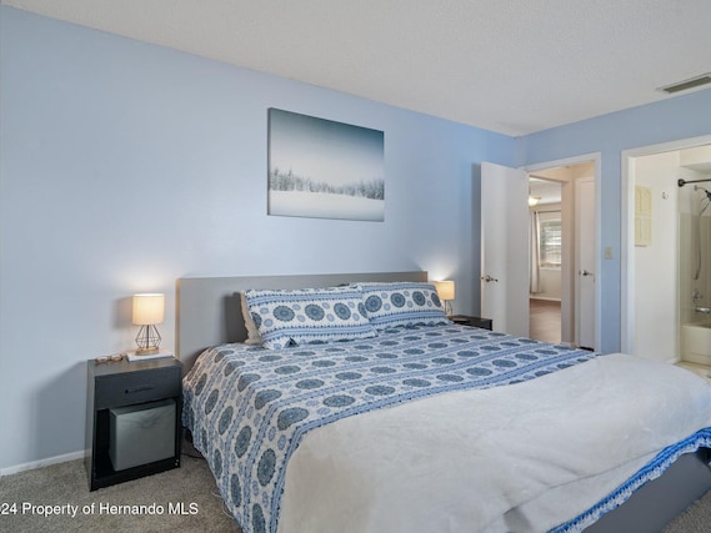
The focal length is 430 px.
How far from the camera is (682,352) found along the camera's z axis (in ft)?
15.2

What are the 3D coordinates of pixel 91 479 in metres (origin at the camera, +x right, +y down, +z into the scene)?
(-1.30, 1.05, 2.19)

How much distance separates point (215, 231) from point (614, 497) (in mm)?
2594

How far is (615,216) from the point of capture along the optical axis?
3.88 metres

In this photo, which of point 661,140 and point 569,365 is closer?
point 569,365

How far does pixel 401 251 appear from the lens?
386 cm

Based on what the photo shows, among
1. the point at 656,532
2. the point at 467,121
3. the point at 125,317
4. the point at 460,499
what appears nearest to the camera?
the point at 460,499

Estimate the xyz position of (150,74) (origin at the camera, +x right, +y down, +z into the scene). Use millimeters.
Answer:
(-1278, -1204, 2758)

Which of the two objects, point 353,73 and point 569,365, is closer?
point 569,365

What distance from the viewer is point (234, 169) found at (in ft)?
9.96

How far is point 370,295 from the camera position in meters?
3.19

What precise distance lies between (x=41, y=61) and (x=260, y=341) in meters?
1.99

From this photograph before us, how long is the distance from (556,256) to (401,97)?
831 cm

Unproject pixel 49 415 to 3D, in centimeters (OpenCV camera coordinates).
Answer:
(-171, 83, 249)

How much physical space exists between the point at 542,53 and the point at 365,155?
58.2 inches

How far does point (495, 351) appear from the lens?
2437 mm

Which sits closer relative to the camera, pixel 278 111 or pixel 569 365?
pixel 569 365

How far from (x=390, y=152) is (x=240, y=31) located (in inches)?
62.5

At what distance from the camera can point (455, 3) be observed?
88.0 inches

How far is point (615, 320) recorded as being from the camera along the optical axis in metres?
3.88

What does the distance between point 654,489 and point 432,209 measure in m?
2.81

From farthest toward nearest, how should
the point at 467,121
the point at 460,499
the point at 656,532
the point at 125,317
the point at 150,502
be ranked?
the point at 467,121
the point at 125,317
the point at 150,502
the point at 656,532
the point at 460,499

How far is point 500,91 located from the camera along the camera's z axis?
11.2ft
